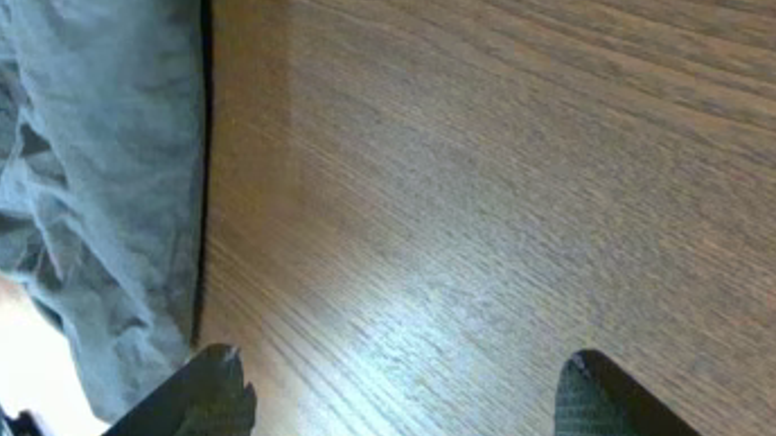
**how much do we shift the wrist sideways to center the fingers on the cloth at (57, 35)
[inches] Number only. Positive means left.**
5.8

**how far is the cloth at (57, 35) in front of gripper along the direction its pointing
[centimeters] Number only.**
22.2

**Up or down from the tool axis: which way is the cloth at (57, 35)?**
down

